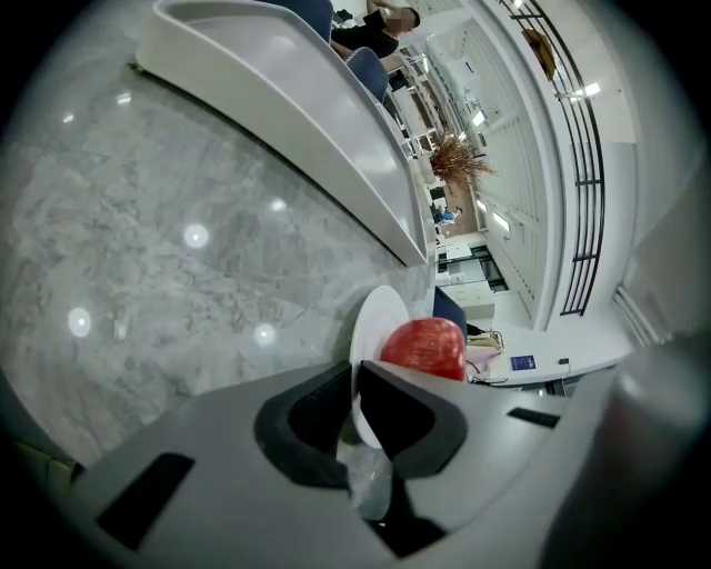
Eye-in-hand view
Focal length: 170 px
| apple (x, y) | 424,345 |
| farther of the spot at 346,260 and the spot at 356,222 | The spot at 356,222 |
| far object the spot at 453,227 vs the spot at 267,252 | The spot at 453,227 |
